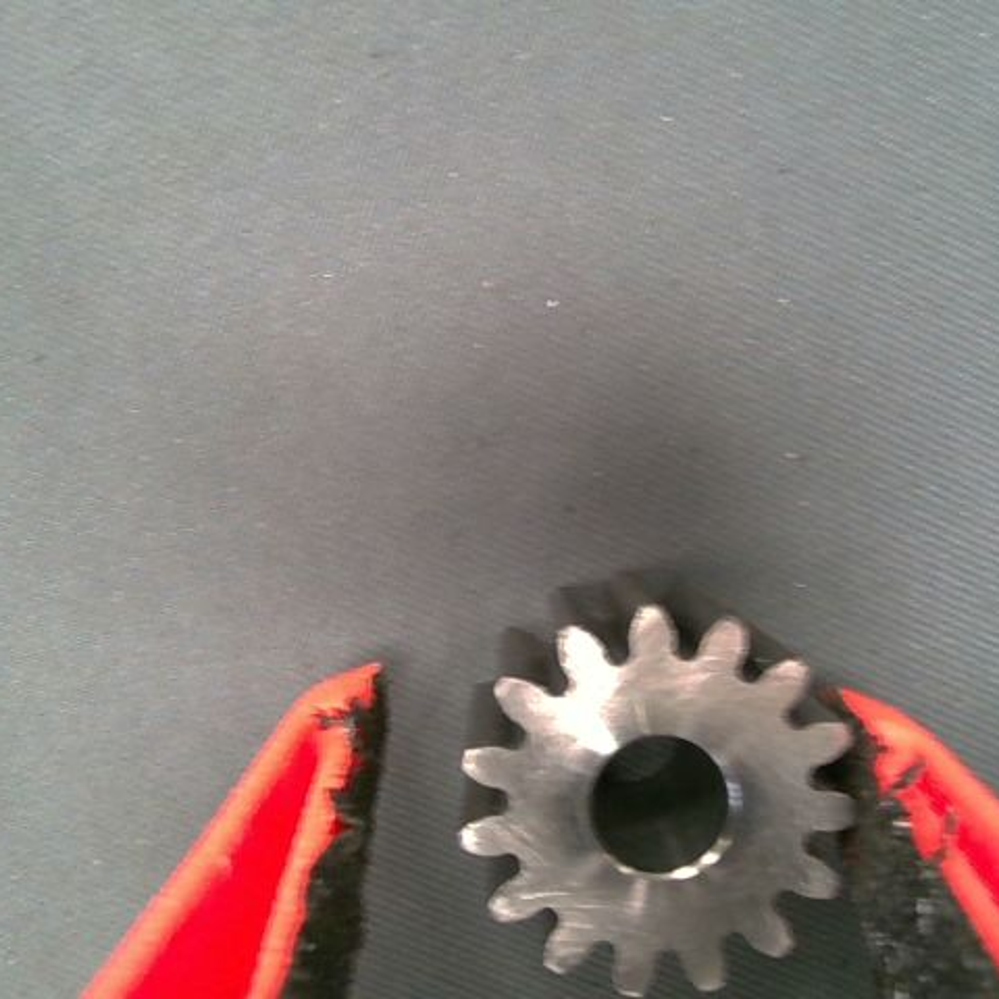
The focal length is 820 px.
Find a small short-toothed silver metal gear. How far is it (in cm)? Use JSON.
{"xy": [702, 702], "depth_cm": 8.4}
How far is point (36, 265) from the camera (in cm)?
10.4
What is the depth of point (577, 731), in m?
0.084
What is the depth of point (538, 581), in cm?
10.8
